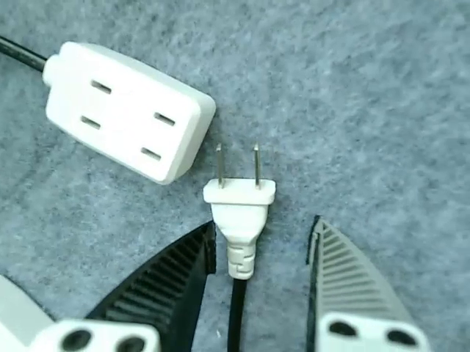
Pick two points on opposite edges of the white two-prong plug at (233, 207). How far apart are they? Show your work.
Actual span: about 2.3 cm
Endpoints: (204, 199), (266, 217)
Span in the image = sqrt((266 - 204)^2 + (217 - 199)^2) = 65 px
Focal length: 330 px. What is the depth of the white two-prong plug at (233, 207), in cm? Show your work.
Distance from the camera = focal length * actual span / span in the image = 330 * 2.3 / 65 = 11.7 cm
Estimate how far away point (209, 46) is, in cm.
10.8
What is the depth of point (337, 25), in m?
0.099
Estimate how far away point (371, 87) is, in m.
0.103
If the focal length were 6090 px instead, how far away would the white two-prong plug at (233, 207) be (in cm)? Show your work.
Distance from the camera = focal length * actual span / span in the image = 6090 * 2.3 / 65 = 215.5 cm
